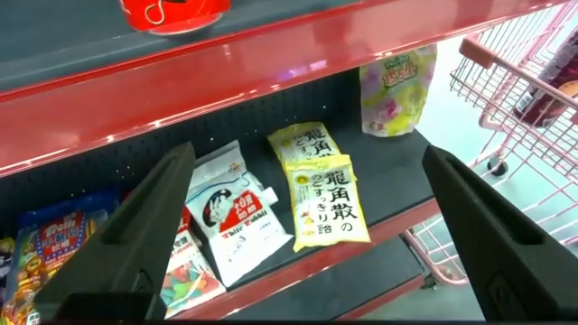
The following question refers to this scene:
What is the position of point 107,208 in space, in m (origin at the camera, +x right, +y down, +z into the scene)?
(-0.340, 0.071, 0.554)

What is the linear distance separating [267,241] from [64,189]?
1.317 ft

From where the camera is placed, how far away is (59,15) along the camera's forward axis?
0.201 metres

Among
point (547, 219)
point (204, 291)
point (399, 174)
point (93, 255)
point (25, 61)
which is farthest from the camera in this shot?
point (547, 219)

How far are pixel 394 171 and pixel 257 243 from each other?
0.317m

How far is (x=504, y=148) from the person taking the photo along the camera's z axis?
3.706ft

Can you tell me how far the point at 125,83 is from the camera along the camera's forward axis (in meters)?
0.163

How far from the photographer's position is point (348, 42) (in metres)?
0.200

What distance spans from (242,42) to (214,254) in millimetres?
405

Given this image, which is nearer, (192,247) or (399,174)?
(192,247)

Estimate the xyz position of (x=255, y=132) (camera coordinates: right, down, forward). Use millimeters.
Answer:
(-77, -82, 657)

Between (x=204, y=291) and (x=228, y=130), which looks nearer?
(x=204, y=291)

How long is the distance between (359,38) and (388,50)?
0.026m

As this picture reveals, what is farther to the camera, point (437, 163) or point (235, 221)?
point (235, 221)

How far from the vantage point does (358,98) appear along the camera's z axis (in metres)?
0.646

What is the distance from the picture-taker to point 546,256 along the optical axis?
7.4cm

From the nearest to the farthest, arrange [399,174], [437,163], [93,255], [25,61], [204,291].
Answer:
[93,255] → [437,163] → [25,61] → [204,291] → [399,174]

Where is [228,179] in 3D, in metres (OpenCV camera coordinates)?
(-0.114, 0.018, 0.556)

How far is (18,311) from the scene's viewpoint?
45.2 centimetres

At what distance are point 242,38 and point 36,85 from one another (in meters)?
0.111

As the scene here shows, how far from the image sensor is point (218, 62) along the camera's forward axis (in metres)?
0.176

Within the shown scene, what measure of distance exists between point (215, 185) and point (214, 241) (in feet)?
0.335

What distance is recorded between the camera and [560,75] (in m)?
0.497
